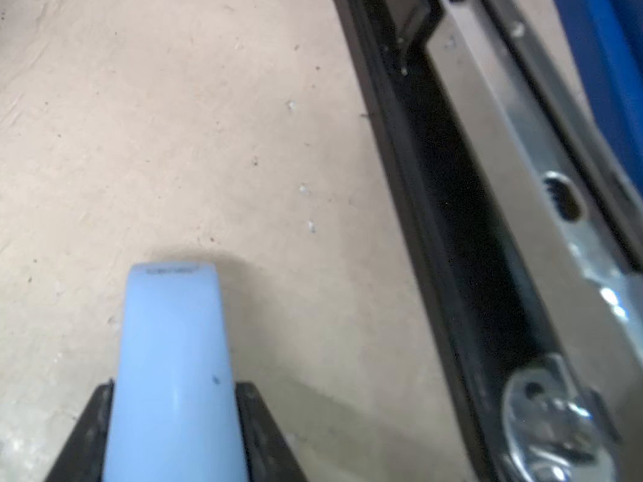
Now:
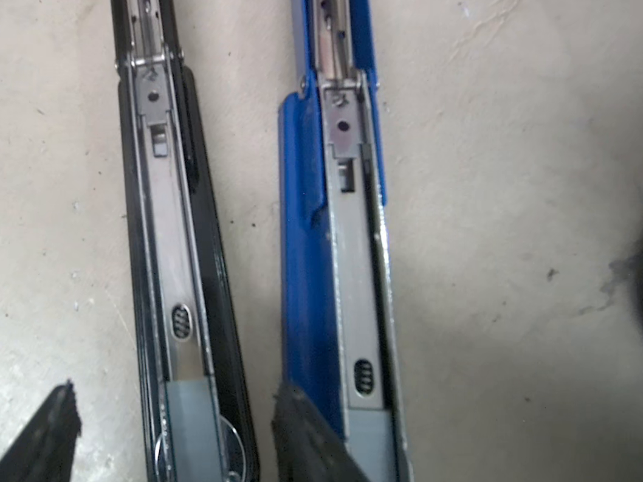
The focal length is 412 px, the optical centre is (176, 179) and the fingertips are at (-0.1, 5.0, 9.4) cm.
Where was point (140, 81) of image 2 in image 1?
out of view
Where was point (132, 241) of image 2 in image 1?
[390, 137]
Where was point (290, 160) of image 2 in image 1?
[606, 33]
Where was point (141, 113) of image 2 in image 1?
out of view
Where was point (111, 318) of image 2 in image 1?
[365, 241]
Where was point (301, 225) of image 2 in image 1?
out of view
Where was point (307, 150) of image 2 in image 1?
out of view
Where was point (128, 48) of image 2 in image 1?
out of view
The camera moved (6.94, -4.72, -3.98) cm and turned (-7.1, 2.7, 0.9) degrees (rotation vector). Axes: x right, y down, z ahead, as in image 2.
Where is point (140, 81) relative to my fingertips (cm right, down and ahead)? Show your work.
In image 1: out of view, so can't triangulate
Depth ≈ 14.6 cm
Right of the camera ≈ -1.3 cm
Down from the camera ≈ -3.3 cm
Offset = (right, down, depth) − fingertips = (-1.3, -3.3, 14.6) − (-0.1, 5.0, 9.4) = (-1.2, -8.3, 5.2) cm
Between the fingers? no
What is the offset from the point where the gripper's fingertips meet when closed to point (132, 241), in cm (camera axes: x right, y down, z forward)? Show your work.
In image 1: (390, 137)
Lens distortion: small
Corrected for the turn = (390, 137) rotated by (7.1, -2.7, -0.9) degrees = (369, 83)
Shift in x = 369 − 132 = 237 px
Pixels from centre = 369 − 176 = 193 px
Depth = (focal length × move right − pixels from centre × move ahead) / shift = (412 × 6.94 − 193 × (-3.98)) / 237 = (2859.28 − (-768.14)) / 237 = 3627.42 / 237 = 15.3 cm
Right of the camera ≈ -1.6 cm
Down from the camera ≈ 2.1 cm
Offset = (right, down, depth) − fingertips = (-1.6, 2.1, 15.3) − (-0.1, 5.0, 9.4) = (-1.5, -2.9, 5.9) cm
Between the fingers? no
